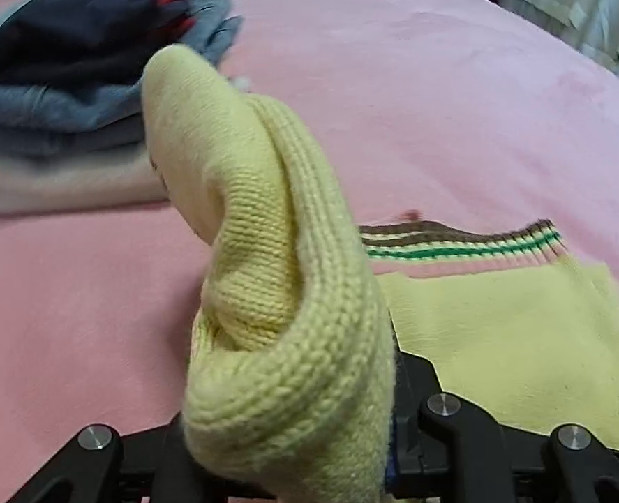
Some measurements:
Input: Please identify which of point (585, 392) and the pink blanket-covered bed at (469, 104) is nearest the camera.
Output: Point (585, 392)
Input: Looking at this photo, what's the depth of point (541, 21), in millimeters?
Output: 1421 millimeters
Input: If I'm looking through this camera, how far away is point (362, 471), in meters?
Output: 0.07 meters
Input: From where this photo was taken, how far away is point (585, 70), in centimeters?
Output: 63 centimeters
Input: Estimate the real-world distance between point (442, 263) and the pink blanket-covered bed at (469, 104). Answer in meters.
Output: 0.29 meters
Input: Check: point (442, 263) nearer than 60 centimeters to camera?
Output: Yes
